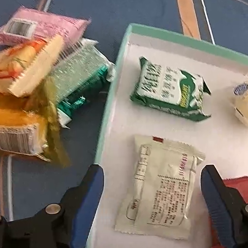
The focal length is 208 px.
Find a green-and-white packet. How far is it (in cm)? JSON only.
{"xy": [170, 93], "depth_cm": 18.7}
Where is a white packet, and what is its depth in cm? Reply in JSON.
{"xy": [161, 188], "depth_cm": 16.1}
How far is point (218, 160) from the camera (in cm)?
20.1
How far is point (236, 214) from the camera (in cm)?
7.4
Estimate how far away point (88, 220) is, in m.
0.081
